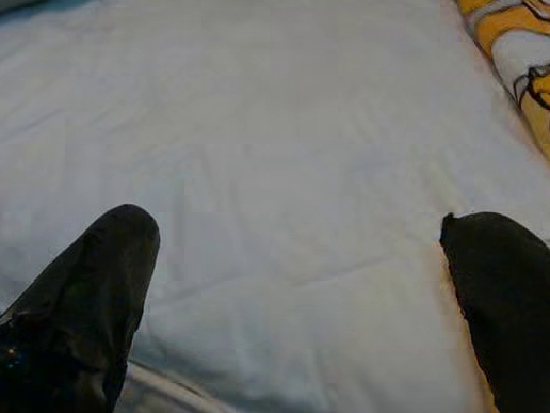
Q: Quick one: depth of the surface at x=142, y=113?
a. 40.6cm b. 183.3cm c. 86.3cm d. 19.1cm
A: a.
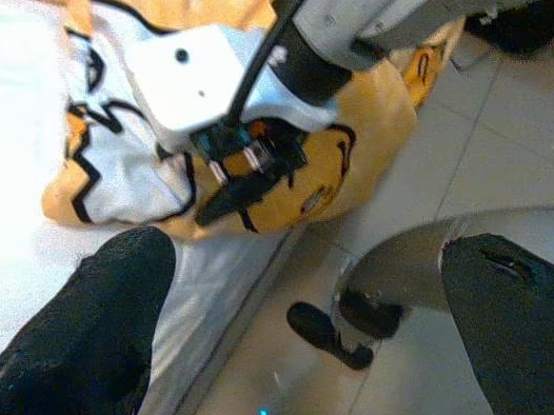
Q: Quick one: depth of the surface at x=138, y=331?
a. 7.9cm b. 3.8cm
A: a.
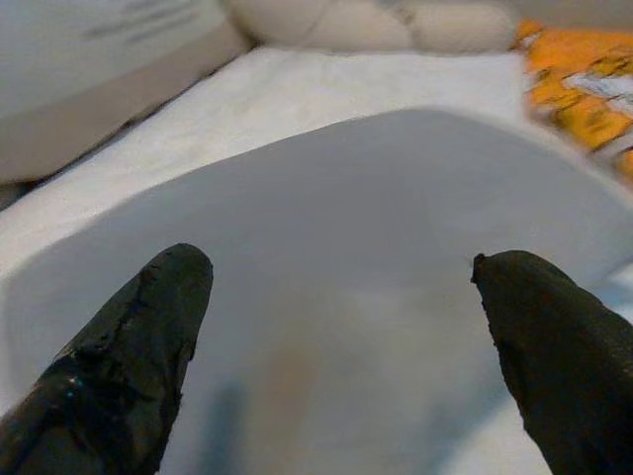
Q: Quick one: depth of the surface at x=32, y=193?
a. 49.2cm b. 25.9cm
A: a.
